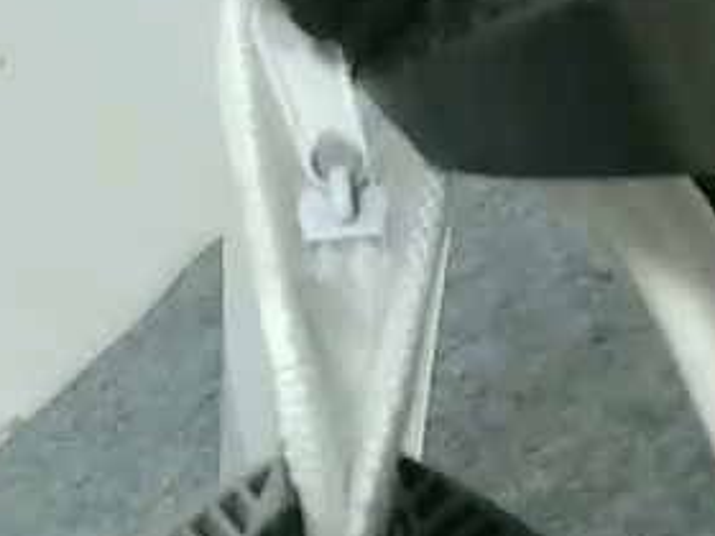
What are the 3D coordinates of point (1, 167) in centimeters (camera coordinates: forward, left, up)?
(47.1, 14.2, 4.0)

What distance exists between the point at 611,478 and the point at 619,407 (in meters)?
0.022

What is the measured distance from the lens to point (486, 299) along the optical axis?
1.127 ft

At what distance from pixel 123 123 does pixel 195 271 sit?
72 mm

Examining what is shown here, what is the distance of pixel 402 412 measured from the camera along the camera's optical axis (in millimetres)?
129

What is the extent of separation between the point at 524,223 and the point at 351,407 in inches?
9.44

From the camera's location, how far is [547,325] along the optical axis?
1.054 feet

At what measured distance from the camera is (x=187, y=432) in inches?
15.81

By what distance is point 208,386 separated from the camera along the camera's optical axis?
0.419 m

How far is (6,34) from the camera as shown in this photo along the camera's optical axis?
46.0 centimetres

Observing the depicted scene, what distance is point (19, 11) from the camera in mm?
460

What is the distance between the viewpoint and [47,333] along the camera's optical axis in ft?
1.605

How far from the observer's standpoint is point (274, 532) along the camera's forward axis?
4.46 inches

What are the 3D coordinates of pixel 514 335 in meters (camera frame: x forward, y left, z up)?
(0.325, -0.045, -0.019)

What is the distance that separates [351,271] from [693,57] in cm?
7.0

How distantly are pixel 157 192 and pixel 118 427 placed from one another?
4.94 inches

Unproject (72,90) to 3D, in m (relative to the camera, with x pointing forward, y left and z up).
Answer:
(0.479, 0.116, 0.072)
